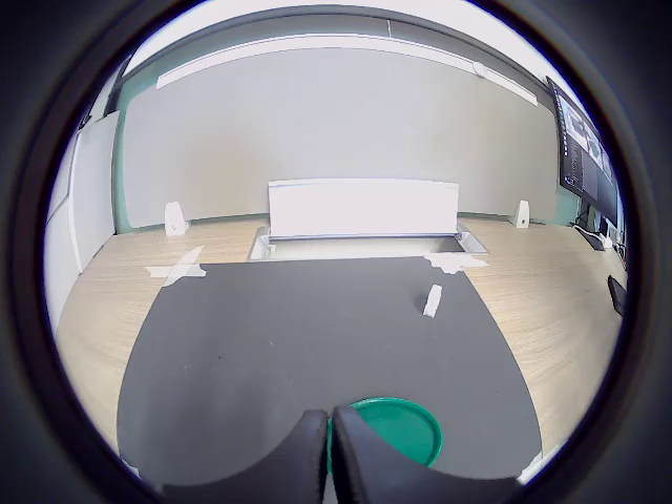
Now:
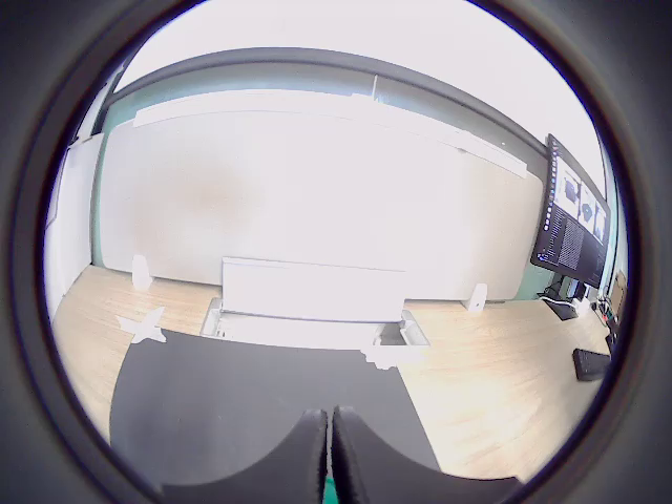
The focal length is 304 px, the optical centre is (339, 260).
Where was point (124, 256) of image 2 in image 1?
[154, 211]
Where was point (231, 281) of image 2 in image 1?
[279, 207]
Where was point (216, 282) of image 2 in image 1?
[262, 211]
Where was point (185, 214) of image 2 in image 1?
[224, 147]
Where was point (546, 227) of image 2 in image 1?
[566, 153]
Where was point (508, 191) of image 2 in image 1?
[528, 116]
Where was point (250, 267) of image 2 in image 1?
[298, 187]
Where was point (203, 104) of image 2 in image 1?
[232, 53]
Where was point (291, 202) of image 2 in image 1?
[334, 120]
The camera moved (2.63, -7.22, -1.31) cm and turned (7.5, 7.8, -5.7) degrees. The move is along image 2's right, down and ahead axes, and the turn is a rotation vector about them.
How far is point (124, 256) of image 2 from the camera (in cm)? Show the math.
Match in image 1: (154, 211)
Lens distortion: too large to triangulate
Depth ≈ 41.2 cm
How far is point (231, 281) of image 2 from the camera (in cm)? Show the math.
Match in image 1: (279, 207)
Lens distortion: too large to triangulate
Depth ≈ 45.4 cm
